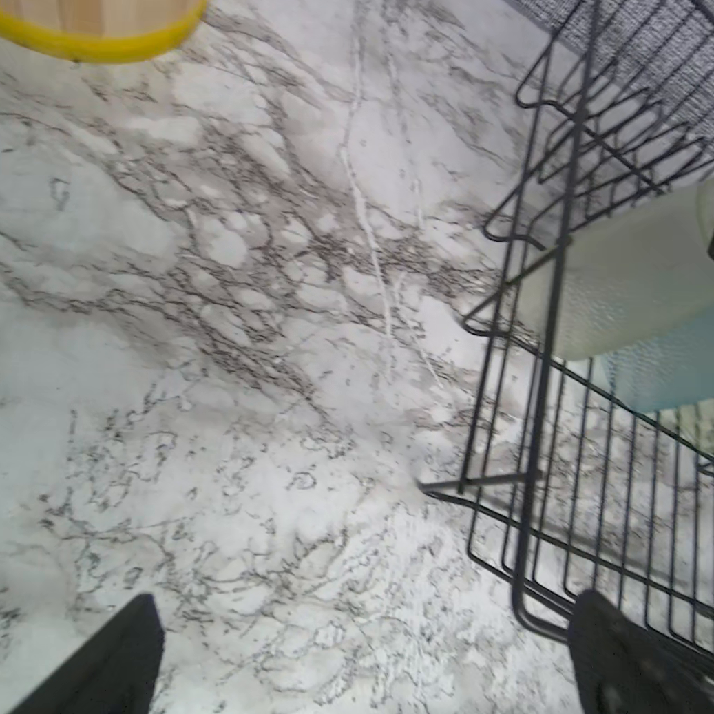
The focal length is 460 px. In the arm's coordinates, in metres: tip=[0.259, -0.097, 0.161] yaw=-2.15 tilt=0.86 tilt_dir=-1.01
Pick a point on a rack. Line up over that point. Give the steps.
Rack: pixel (597, 498)
Going straight down, the gripper lands at: (217, 555)
Offset right in the picture: about 0.275 m
Offset up in the picture: about 0.027 m
Picture right, in the arm's axes = (cos(yaw), sin(yaw)) = (cos(-2.15), sin(-2.15)) = (-0.547, -0.837)
Picture up, in the arm's axes = (-sin(yaw), cos(yaw)) = (0.837, -0.547)
Move = offset right * picture right + offset up * picture up = 0.275 * (-0.547, -0.837) + 0.027 * (0.837, -0.547) = (-0.128, -0.245) m
New position = tip + move = (0.259, -0.097) + (-0.128, -0.245) = (0.131, -0.342) m
Length of the move = sqrt((-0.128)^2 + (-0.245)^2) = 0.276 m
Lined up to begin with (within 0.02 m)? 0.276 >= 0.02, so no
